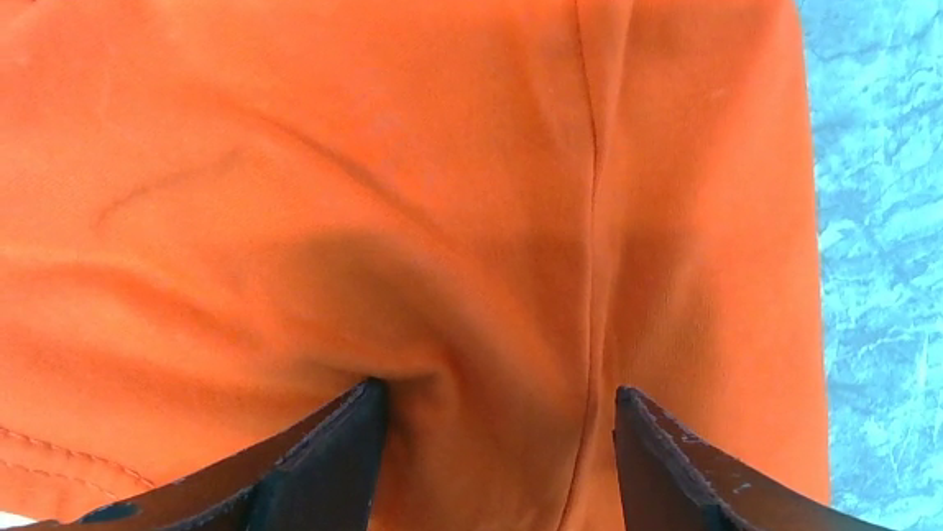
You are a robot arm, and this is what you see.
* **the orange cloth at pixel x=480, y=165 forward distance from tips along the gripper's axis:** 3.8 cm
* **the orange cloth offset left or right of the fingertips:** 0.4 cm to the left
